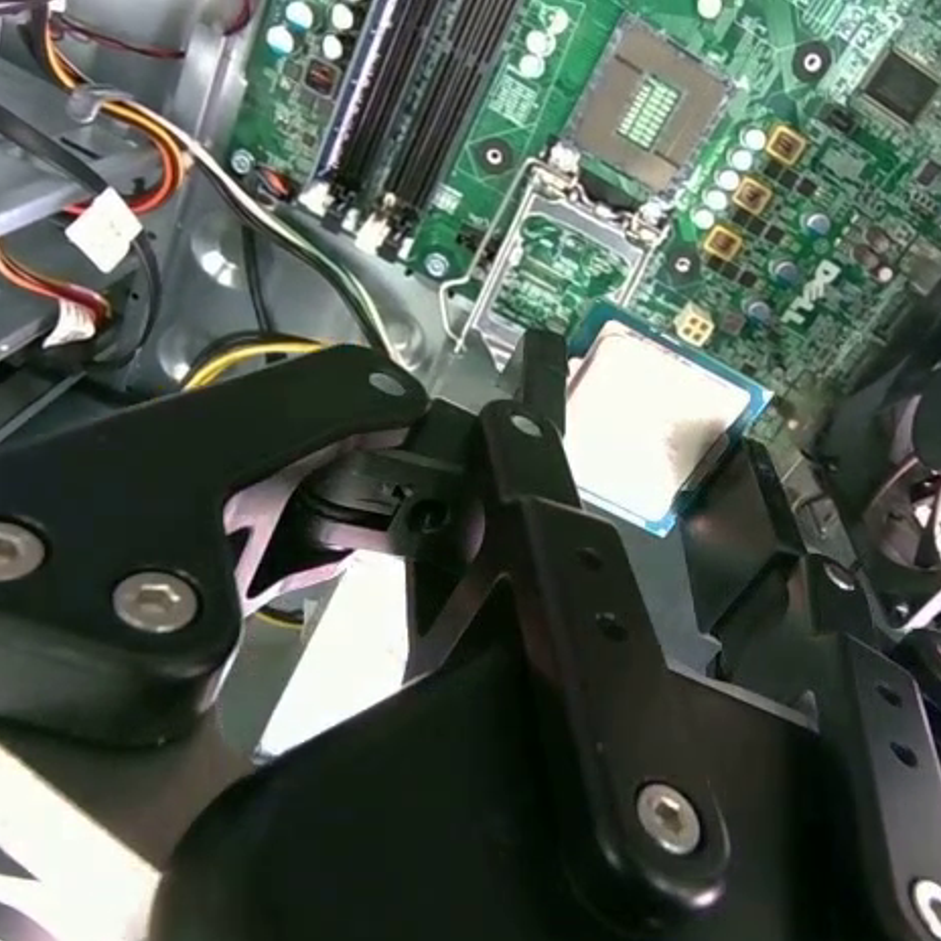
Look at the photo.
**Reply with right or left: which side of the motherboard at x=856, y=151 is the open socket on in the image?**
left

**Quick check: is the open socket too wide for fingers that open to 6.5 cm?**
nope

